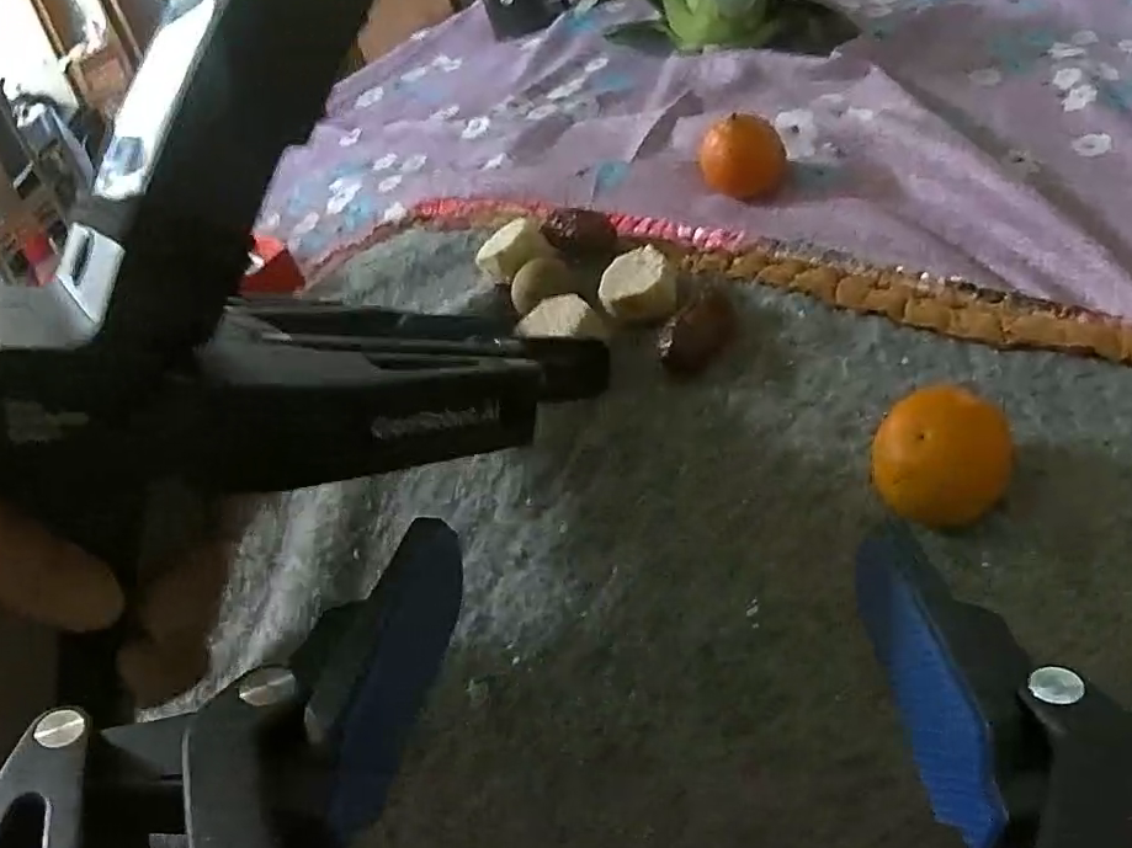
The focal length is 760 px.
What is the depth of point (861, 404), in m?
0.205
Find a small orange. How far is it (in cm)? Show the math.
Position in the image: (743, 158)
Endpoints: (699, 156), (786, 156)
Span in the image = 786 − 699 = 87 px
Actual span ≈ 3.5 cm
Depth = focal length × actual span / span in the image = 760 × 3.5 / 87 = 30.6 cm
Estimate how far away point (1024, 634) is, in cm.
14.3
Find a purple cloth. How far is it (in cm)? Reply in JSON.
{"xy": [1016, 86], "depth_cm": 32.9}
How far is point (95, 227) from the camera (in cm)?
11.0
